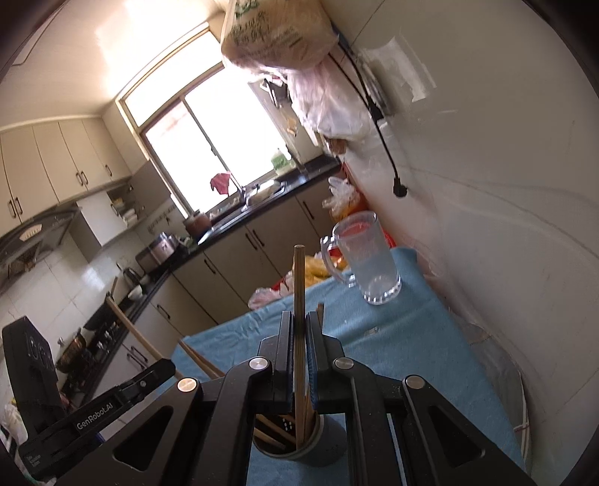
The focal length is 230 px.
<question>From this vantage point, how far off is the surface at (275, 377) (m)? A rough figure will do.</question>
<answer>0.08m.</answer>
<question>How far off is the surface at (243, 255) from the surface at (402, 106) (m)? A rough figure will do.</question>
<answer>1.36m or so.</answer>
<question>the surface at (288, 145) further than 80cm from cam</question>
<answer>Yes</answer>
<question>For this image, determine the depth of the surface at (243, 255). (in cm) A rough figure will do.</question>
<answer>Its depth is about 153cm.</answer>
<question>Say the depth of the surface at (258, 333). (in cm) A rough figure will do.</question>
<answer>Depth: 51cm.</answer>
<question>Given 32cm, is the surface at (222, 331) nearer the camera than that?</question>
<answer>No</answer>
